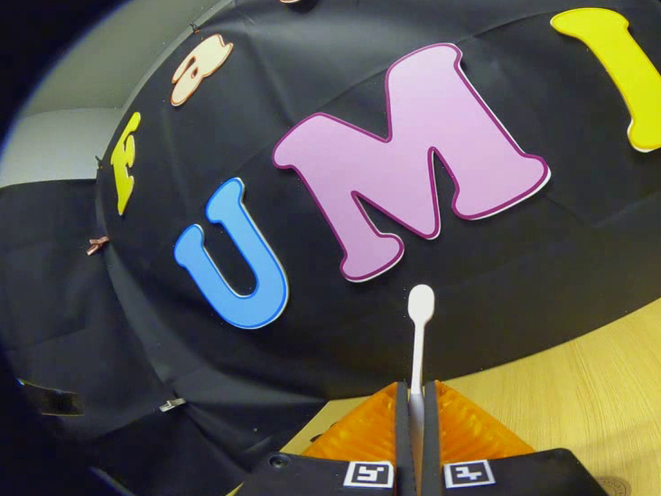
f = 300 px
Pixel (x=590, y=322) lies at roughly 0.324 meters from the camera.
Pixel (x=451, y=317) appears at a camera distance of 0.431 meters.
Going straight from pixel (x=590, y=322) to pixel (x=627, y=274) covers 0.118 meters.
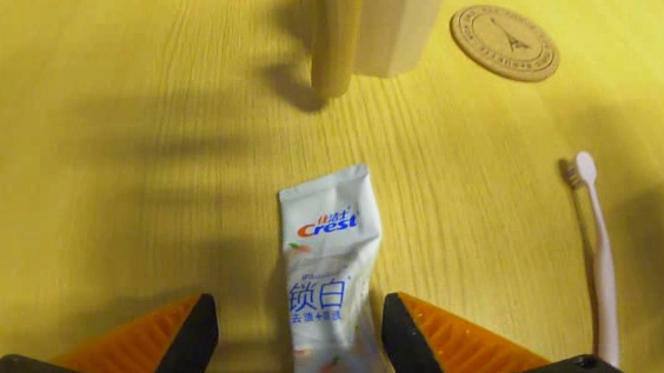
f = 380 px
Pixel (x=536, y=2) lies at roughly 0.284 meters from the camera.
The wooden desktop located at (x=45, y=174) appears at a camera distance of 0.188 meters.
Going straight from pixel (x=578, y=170) to the toothpaste located at (x=330, y=315) covers 0.173 meters.
